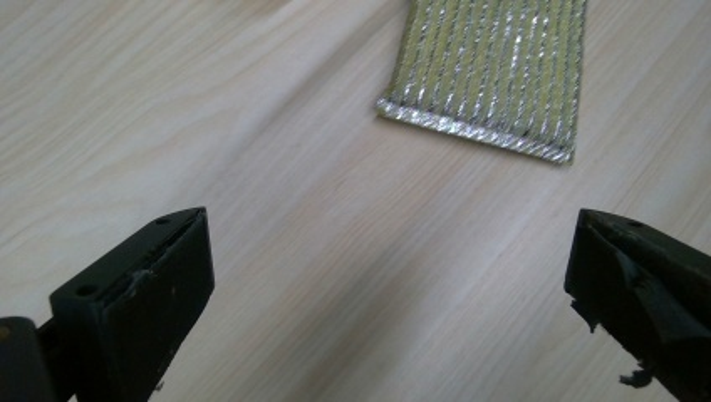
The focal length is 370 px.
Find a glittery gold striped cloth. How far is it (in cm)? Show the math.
Position in the image: (485, 87)
Edge pixels: (395, 68), (579, 82)
Apparent span = sqrt((579 - 395)**2 + (82 - 68)**2) = 185 px
True span ~ 9.3 cm
Depth = focal length * true span / apparent span = 370 * 9.3 / 185 = 18.6 cm
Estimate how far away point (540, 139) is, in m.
0.17
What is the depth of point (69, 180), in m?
0.15
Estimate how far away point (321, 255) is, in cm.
15.6
